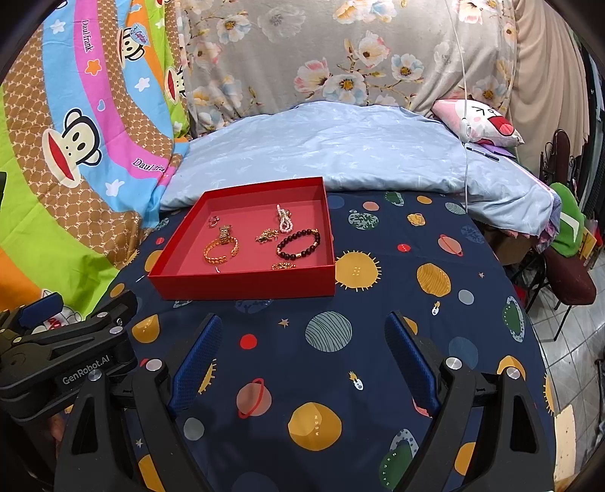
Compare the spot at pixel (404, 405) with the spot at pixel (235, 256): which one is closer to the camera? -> Closer: the spot at pixel (404, 405)
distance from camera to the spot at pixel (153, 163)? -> Close to 55.9 centimetres.
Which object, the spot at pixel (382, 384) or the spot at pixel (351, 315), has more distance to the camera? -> The spot at pixel (351, 315), by depth.
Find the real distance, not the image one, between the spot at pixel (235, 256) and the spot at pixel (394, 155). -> I'd say 48.6 centimetres.
